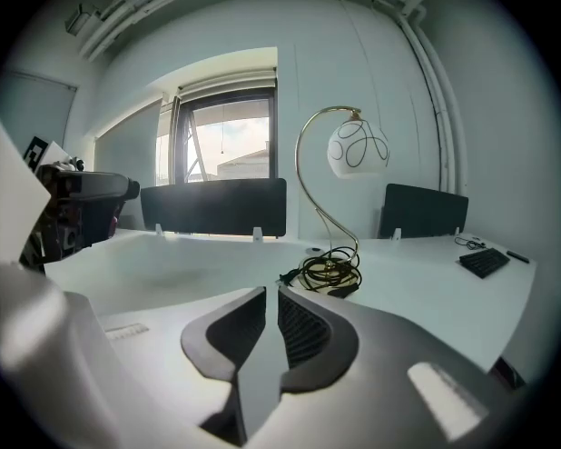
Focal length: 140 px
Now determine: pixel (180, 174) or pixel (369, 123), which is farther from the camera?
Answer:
Pixel (180, 174).
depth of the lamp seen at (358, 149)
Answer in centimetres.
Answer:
20.4 centimeters.
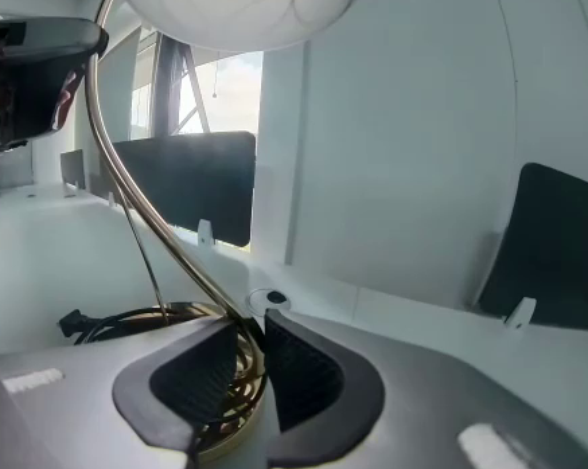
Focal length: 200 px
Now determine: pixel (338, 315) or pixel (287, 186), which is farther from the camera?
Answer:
Pixel (287, 186).
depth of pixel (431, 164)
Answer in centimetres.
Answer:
32.0 centimeters.
